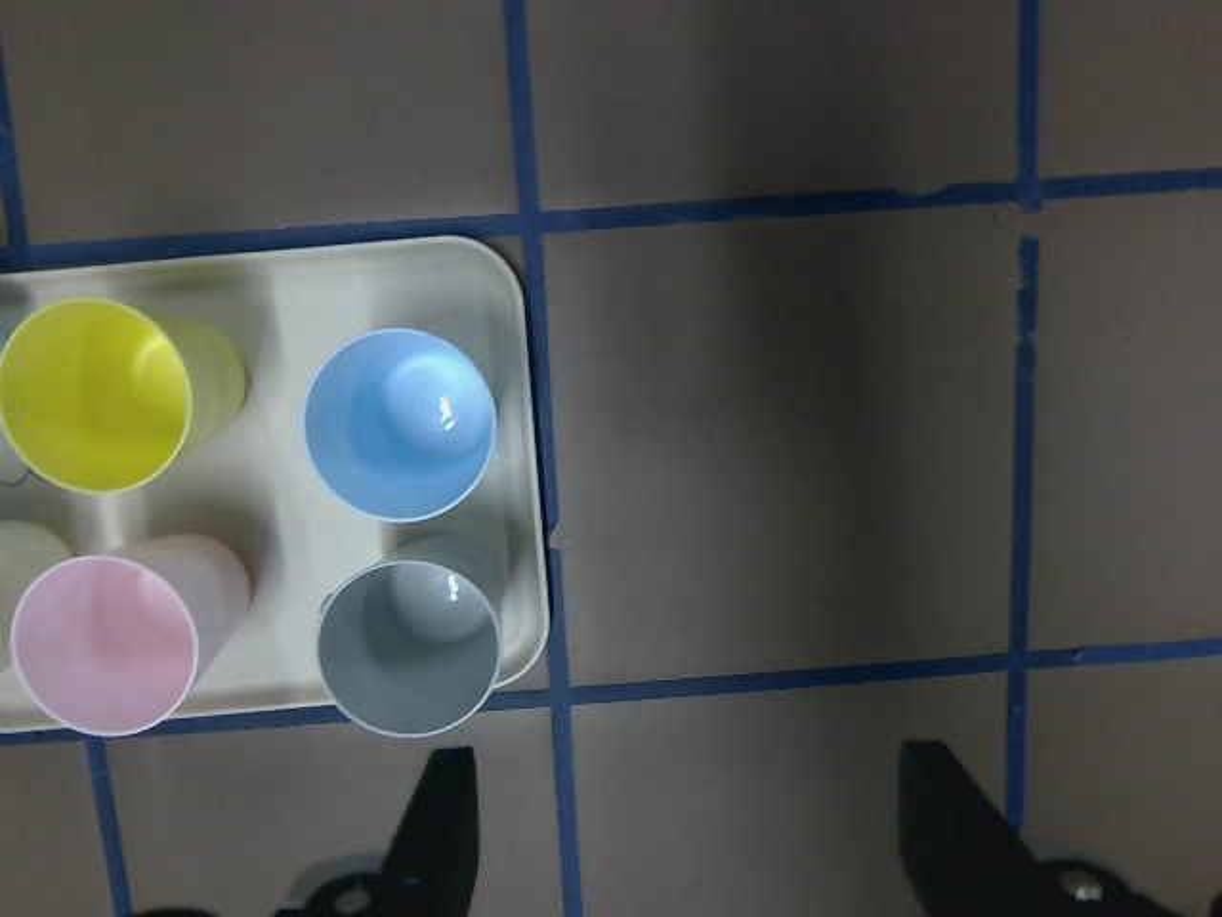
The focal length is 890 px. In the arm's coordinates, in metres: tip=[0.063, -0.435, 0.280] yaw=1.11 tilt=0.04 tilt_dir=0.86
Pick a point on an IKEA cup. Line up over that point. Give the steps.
IKEA cup: pixel (117, 631)
Where the gripper would land: (626, 507)
Offset right in the picture ≈ -0.240 m
Offset up in the picture ≈ -0.047 m
Picture right, in the arm's axes = (cos(yaw), sin(yaw)) = (cos(1.11), sin(1.11)) = (0.445, 0.896)
Picture up, in the arm's axes = (-sin(yaw), cos(yaw)) = (-0.896, 0.445)
Move = offset right × picture right + offset up × picture up = -0.240 × (0.445, 0.896) + (-0.047) × (-0.896, 0.445) = (-0.065, -0.236) m
Target = tip + move = (0.063, -0.435) + (-0.065, -0.236) = (-0.002, -0.671) m
Distance to move = √((-0.065)² + (-0.236)²) = 0.245 m
Lined up before moving (within 0.02 m)? 0.245 ≥ 0.02, so no
